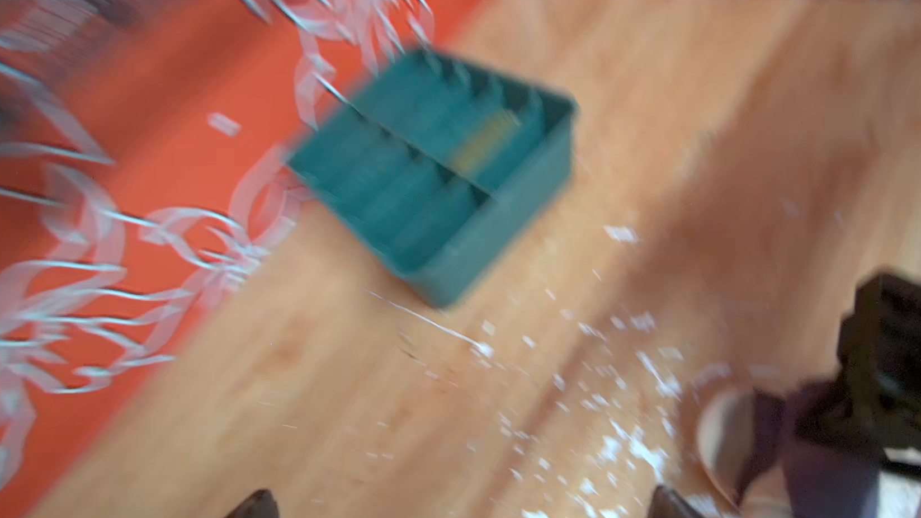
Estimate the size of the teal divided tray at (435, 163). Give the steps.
Actual span: about 23.4 cm
Edge pixels: (363, 240), (514, 79)
Span in pixels = sqrt((514 - 363)^2 + (240 - 79)^2) = 221 px
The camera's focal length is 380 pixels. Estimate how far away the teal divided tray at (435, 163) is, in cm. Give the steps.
Depth = focal length * actual span / span in pixels = 380 * 23.4 / 221 = 40.2 cm
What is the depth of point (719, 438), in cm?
27.1
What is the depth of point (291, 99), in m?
0.519
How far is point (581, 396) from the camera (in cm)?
31.7
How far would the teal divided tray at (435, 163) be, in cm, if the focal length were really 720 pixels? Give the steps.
Depth = focal length * actual span / span in pixels = 720 * 23.4 / 221 = 76.2 cm
